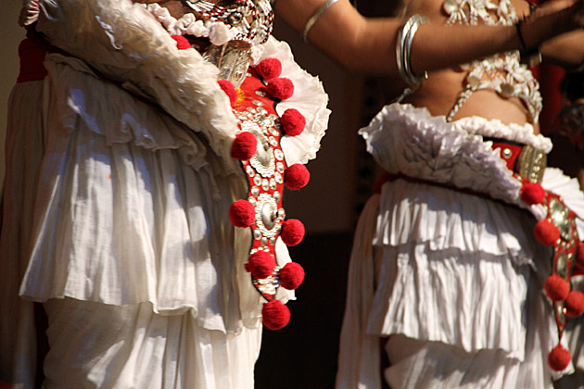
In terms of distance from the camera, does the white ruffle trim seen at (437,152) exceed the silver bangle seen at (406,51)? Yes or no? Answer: Yes
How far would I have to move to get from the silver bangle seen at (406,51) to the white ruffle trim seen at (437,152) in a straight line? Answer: 28.6 centimeters
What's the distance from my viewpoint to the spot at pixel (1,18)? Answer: 112.3 centimeters
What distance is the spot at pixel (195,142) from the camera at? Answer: 106.7 centimeters
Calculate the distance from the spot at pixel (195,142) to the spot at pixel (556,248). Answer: 59.1 centimeters
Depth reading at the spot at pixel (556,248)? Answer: 141.4 centimeters
